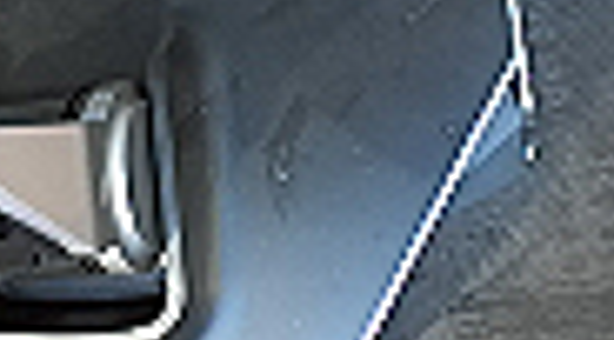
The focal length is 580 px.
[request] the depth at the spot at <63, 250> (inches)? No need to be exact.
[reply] Around 12 inches
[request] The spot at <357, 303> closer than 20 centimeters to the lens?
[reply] No
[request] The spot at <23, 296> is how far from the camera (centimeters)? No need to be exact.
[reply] Around 45 centimeters
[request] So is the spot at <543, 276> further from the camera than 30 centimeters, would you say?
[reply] Yes
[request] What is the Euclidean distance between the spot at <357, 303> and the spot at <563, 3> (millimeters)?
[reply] Around 450 millimeters
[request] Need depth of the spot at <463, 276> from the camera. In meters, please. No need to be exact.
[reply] Around 0.70 meters
